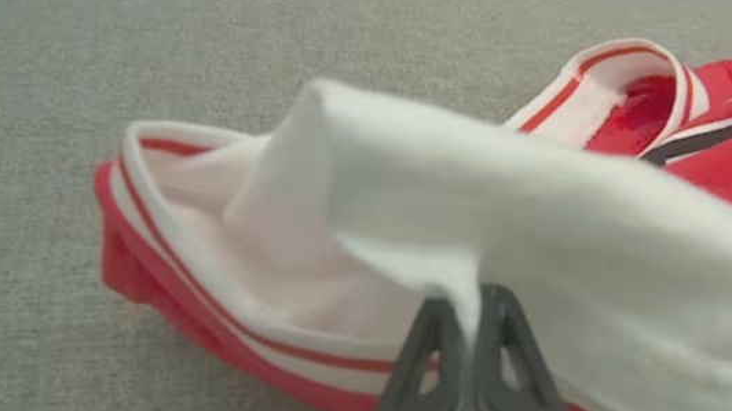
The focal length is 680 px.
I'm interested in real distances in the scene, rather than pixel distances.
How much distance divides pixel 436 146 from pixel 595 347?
0.043 metres

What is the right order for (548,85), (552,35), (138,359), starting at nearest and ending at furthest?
(138,359) → (548,85) → (552,35)

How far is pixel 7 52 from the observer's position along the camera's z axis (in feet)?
0.822

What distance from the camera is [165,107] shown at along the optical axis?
0.229 m

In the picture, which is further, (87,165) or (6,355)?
(87,165)

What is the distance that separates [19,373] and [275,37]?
0.159 m

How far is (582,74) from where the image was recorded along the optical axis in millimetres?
238

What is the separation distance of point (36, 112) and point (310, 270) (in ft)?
0.503

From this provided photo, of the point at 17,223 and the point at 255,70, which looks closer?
the point at 17,223

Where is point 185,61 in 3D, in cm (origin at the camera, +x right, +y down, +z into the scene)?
(-6.3, -5.1, 25.2)

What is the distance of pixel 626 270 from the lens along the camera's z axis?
0.095 metres

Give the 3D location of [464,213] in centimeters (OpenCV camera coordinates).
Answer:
(1.4, 0.1, 9.4)

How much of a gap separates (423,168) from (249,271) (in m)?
0.038

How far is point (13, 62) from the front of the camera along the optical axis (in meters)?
0.247

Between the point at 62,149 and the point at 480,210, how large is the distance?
16.0 centimetres

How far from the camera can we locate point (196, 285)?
0.117 metres

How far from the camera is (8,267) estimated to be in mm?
178

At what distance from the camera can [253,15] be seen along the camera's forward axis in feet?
0.927

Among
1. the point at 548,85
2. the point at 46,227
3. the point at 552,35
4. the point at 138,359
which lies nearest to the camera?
the point at 138,359

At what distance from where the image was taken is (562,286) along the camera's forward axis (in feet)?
0.326

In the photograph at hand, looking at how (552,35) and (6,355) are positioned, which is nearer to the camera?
(6,355)

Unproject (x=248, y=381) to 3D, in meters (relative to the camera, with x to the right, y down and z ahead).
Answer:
(-0.027, 0.041, 0.155)

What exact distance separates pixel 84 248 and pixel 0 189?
36 millimetres
